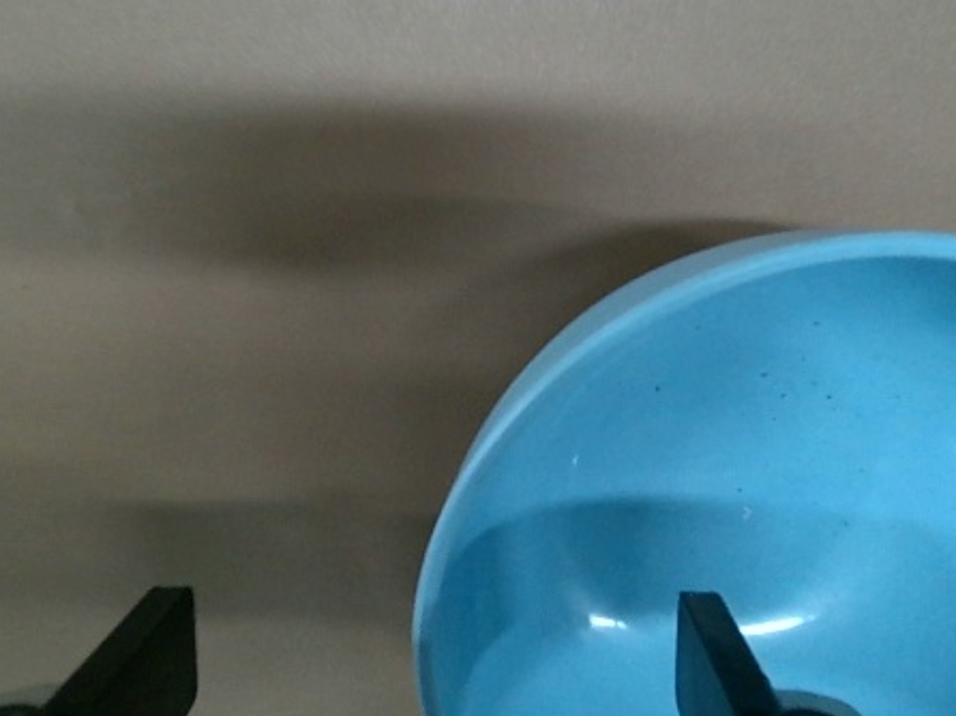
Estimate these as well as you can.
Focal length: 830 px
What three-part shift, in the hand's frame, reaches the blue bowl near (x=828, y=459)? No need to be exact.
It's 81 millimeters right, 27 millimeters up and 12 millimeters forward.
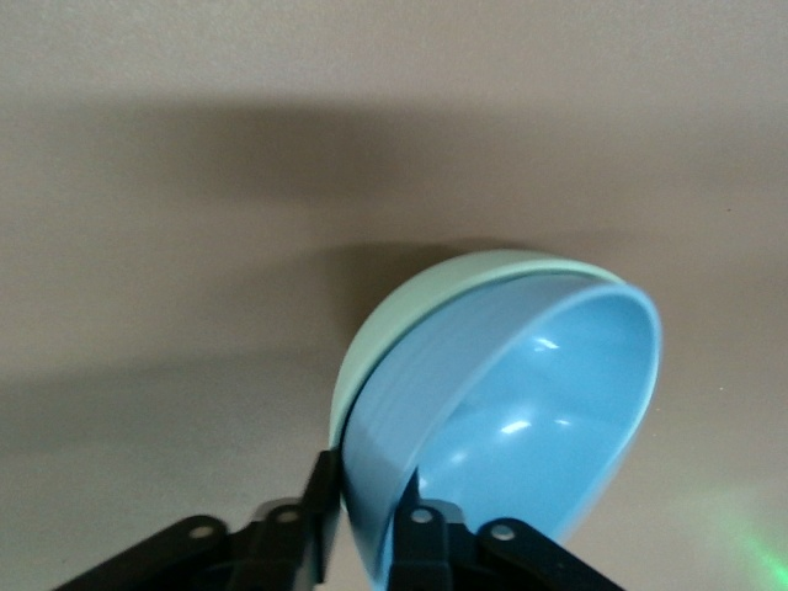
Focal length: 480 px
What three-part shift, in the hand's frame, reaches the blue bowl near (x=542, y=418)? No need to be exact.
It's 75 millimeters right, 6 millimeters up and 49 millimeters forward.
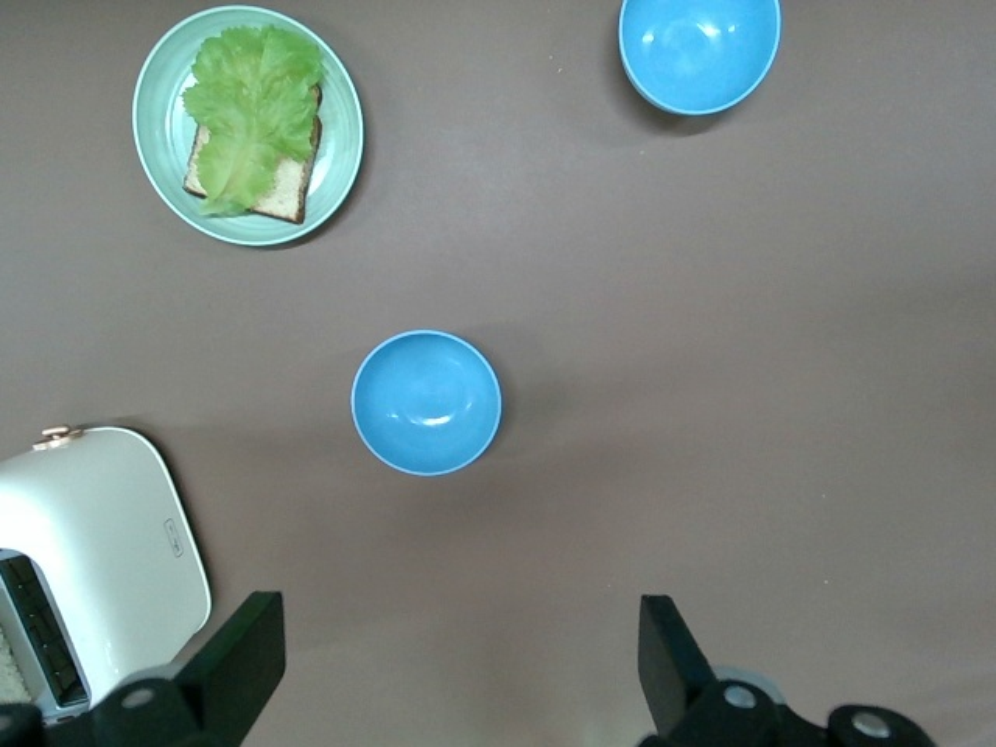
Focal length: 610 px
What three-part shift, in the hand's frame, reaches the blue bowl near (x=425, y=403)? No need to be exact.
It's 66 millimeters left, 2 millimeters up and 428 millimeters forward.
